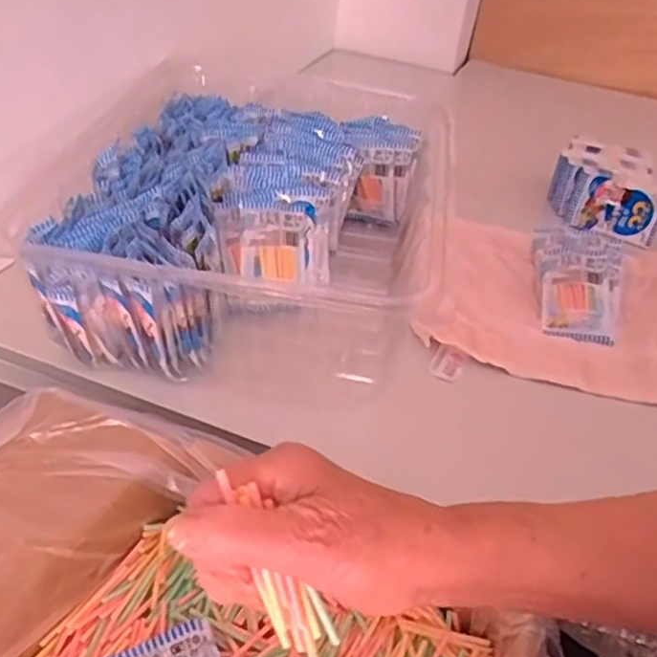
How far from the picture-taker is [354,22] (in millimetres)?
1443

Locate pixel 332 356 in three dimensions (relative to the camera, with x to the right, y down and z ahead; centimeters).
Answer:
(0.3, 2.5, 59.6)

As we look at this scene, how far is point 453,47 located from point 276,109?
0.733 m

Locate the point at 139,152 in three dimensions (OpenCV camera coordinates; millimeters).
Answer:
(-187, -174, 666)

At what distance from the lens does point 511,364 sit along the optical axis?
0.618 m

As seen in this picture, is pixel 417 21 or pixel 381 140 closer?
pixel 381 140

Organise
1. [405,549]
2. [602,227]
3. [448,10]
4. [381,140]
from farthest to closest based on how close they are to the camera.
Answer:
[448,10] > [602,227] > [381,140] > [405,549]

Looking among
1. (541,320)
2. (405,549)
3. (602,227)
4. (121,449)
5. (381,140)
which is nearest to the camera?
(405,549)

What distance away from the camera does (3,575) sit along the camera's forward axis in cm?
38.5

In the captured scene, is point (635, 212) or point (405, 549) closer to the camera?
point (405, 549)

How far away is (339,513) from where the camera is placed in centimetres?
27.5

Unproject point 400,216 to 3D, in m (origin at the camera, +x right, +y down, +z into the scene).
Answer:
(0.085, -0.133, 0.805)

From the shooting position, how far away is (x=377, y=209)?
79.1 centimetres

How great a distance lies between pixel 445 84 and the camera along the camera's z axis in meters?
1.322

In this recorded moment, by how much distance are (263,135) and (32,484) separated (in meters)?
0.466

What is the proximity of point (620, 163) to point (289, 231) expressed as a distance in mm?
477

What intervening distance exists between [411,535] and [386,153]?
0.547m

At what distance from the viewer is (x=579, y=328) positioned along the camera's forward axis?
671 mm

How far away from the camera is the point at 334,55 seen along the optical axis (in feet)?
4.245

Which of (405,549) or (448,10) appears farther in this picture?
(448,10)

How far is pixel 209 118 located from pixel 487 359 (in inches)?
16.01

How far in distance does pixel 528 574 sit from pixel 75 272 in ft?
1.250

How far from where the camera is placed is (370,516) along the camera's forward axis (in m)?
0.278
